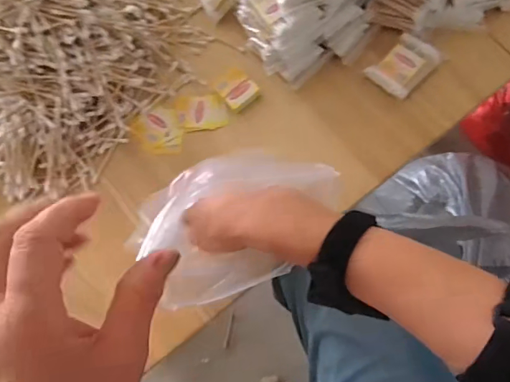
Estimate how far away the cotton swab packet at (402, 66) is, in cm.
52.6
